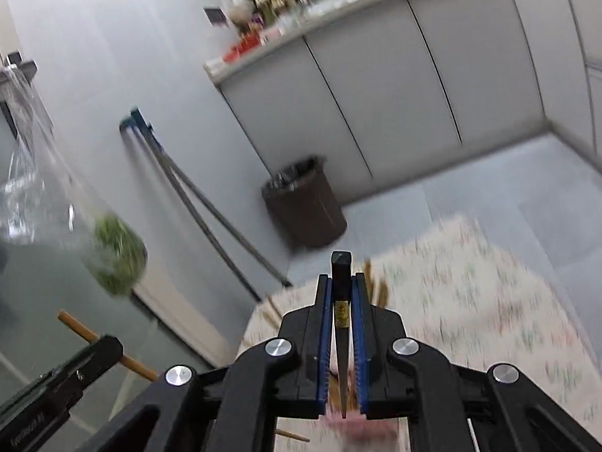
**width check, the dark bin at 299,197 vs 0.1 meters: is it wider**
yes

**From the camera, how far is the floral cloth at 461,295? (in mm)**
480 millimeters

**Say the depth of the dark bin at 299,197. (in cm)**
114.0 centimeters

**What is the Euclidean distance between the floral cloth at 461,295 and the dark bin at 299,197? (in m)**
0.765 meters

